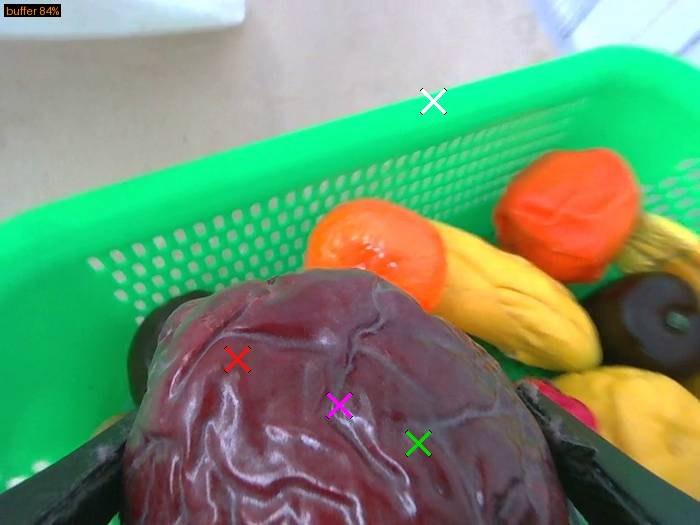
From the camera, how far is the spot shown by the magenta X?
Close to 65 mm.

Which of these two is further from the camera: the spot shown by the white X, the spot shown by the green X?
The spot shown by the white X sits farther back.

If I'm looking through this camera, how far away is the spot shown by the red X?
Depth: 69 mm.

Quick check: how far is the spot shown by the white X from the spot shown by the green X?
roughly 150 mm

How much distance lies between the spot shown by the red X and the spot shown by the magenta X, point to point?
Close to 18 mm.

